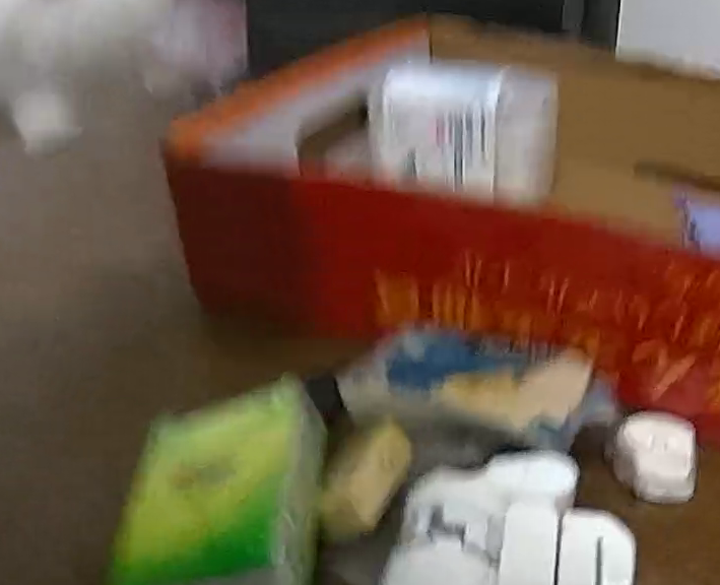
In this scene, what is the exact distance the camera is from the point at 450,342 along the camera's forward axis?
220mm

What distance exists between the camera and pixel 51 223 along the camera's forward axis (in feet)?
1.276

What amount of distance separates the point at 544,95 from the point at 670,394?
0.171 m

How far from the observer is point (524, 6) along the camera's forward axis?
439mm

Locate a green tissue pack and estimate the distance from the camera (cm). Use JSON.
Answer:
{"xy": [218, 506], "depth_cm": 16.7}

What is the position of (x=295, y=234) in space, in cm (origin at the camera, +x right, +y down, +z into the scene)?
(-2.2, -2.0, 25.7)

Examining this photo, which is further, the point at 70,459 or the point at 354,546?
the point at 70,459

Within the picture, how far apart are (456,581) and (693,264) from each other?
0.341 feet

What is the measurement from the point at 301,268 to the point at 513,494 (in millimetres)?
138

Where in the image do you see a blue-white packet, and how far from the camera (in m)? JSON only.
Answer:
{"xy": [482, 384], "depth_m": 0.199}

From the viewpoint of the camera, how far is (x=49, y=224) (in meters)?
0.389

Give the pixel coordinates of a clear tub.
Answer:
(462, 130)

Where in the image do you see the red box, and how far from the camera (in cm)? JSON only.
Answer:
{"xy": [665, 323], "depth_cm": 19.3}

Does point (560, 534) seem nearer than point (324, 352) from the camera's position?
Yes

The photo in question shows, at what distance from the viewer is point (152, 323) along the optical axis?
0.956 feet

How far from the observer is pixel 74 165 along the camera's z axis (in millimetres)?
467

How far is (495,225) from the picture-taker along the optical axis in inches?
8.26

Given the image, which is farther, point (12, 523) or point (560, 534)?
point (12, 523)

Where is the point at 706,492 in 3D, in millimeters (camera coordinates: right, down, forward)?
(100, 55, 197)

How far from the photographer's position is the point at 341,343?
10.54 inches

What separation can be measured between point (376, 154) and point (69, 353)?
0.177 metres
